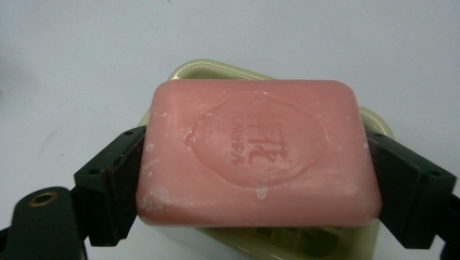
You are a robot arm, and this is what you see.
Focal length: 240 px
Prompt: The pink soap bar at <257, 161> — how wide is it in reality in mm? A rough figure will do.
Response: 49 mm.

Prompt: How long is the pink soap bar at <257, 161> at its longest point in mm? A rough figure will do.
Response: 73 mm.

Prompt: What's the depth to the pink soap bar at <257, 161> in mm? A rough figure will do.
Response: 72 mm.

